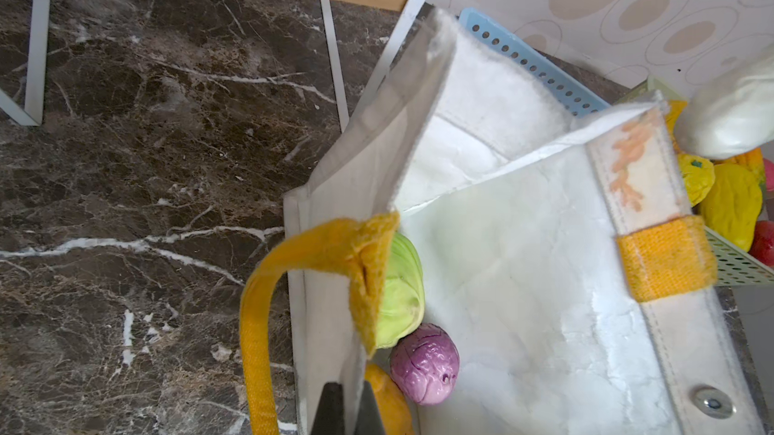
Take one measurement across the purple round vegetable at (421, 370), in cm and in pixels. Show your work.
True size: about 5.7 cm
Edge pixels: (399, 387), (455, 345)
Apparent size = sqrt((455 - 399)^2 + (387 - 345)^2) = 70 px
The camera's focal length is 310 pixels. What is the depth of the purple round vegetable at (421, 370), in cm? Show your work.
Depth = focal length * true size / apparent size = 310 * 5.7 / 70 = 25.2 cm
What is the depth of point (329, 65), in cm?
37.8
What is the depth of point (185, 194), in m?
0.29
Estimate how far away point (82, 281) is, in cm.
24.6
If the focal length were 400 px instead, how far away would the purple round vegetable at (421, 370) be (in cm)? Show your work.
Depth = focal length * true size / apparent size = 400 * 5.7 / 70 = 32.6 cm
